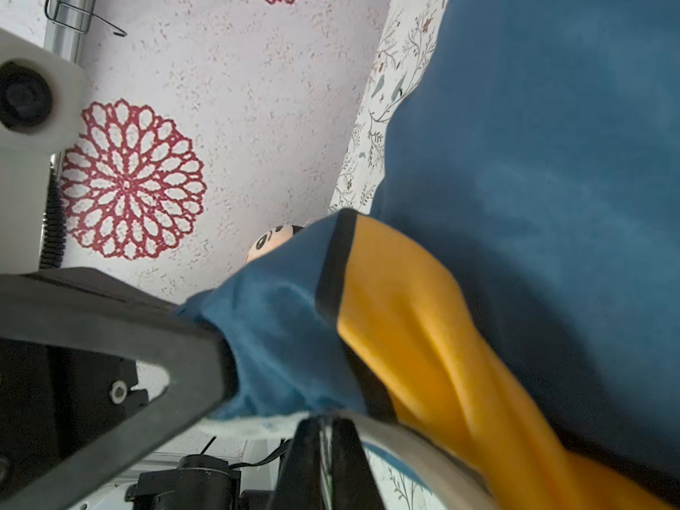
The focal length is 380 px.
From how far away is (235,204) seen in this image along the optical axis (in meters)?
0.563

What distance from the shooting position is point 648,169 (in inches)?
2.44

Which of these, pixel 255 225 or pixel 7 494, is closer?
pixel 7 494

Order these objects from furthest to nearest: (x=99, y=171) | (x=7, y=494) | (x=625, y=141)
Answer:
1. (x=99, y=171)
2. (x=7, y=494)
3. (x=625, y=141)

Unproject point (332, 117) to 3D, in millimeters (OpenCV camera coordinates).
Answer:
(-11, -193, 547)

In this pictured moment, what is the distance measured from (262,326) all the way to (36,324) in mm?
55

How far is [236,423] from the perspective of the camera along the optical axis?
9.2 cm

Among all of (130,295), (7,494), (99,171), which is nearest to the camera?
(7,494)

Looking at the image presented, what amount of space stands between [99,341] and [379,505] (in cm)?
7.1

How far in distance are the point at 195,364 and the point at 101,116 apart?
52.3 centimetres

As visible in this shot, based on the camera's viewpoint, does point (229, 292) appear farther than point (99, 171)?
No

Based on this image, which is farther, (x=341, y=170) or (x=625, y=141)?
(x=341, y=170)

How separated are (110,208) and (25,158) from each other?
0.465m

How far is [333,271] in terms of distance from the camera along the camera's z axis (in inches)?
3.54

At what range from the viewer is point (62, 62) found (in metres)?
0.114

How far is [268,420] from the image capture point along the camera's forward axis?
0.297 feet

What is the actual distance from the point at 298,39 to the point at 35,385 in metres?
0.511

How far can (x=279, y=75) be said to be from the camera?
51.2 centimetres

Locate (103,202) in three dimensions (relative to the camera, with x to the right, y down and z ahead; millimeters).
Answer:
(-337, -71, 517)

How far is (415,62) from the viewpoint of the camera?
37.6 centimetres

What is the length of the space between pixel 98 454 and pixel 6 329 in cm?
3.5

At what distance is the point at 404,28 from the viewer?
1.378 ft

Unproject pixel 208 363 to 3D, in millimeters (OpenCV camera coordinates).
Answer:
(-30, 23, 86)
